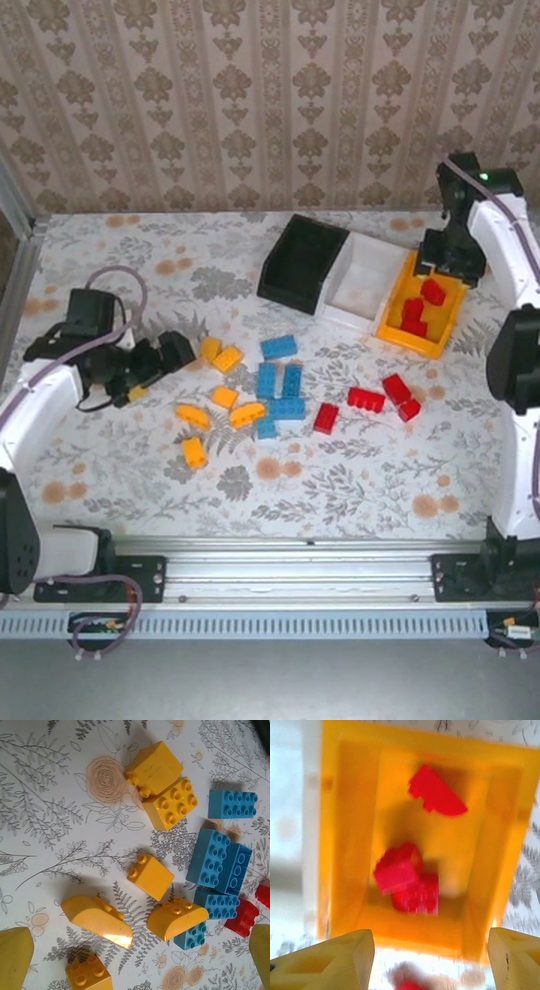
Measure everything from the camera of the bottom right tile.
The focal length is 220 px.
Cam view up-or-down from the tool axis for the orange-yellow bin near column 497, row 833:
up
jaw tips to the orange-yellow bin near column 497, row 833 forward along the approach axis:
7.0 centimeters
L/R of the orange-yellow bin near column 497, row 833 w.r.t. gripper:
right
